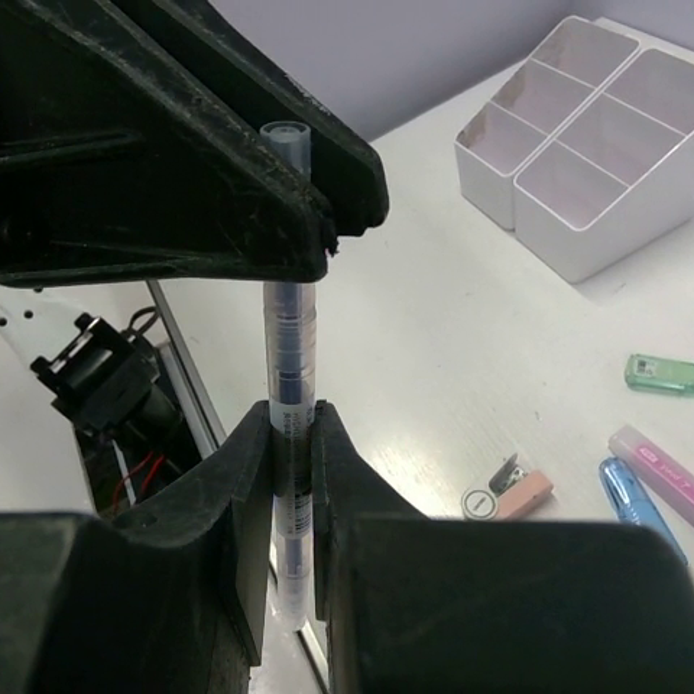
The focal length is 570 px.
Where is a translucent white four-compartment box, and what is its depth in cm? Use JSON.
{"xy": [587, 187], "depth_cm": 50.5}
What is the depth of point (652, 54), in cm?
48.7
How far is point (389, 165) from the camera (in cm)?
70.6
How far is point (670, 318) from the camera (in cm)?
48.3
